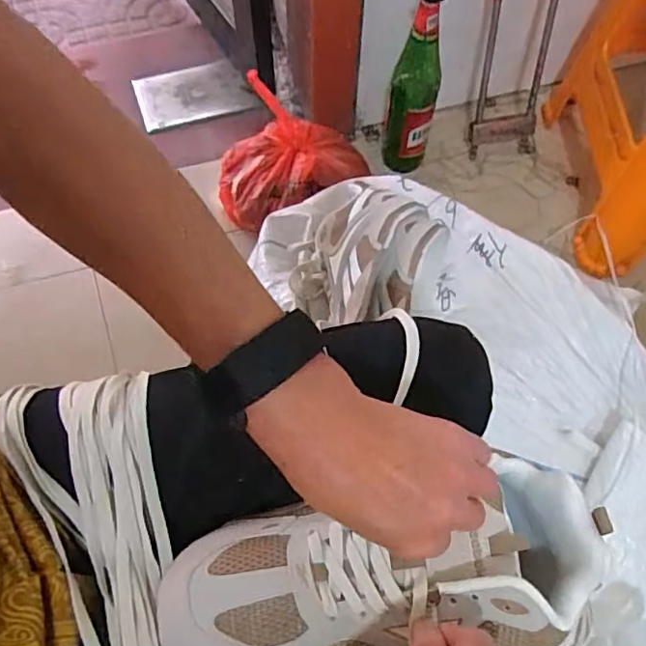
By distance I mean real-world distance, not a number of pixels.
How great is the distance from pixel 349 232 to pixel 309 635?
45.1 cm

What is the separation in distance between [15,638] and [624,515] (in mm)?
652

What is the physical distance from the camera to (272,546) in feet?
1.05

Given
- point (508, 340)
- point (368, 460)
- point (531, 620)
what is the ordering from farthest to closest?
point (508, 340) > point (531, 620) > point (368, 460)

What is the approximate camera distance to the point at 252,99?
3.303 feet

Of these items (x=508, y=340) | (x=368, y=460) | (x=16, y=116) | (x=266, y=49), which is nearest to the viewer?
(x=16, y=116)

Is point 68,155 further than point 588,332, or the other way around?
point 588,332

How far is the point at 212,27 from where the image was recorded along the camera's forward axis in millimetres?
1117

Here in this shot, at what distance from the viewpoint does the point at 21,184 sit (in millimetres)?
221

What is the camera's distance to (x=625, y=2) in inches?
35.59

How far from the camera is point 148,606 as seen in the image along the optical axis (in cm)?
31.5

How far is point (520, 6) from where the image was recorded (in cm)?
93.3

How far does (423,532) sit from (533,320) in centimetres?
54.2

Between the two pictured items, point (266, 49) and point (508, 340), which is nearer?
point (508, 340)

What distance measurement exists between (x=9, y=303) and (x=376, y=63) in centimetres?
65.1

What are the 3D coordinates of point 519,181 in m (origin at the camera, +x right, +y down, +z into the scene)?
(0.333, -0.228, 0.995)

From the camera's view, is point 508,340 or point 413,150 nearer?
point 508,340

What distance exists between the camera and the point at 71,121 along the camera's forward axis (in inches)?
8.63

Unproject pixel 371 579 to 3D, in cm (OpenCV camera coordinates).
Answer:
(2.8, 14.9, 30.2)

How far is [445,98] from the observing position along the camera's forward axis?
1026 mm

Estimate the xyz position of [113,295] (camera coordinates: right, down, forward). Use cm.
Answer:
(-29.2, -2.9, 80.9)

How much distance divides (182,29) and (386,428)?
3.679ft

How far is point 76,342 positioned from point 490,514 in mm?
682
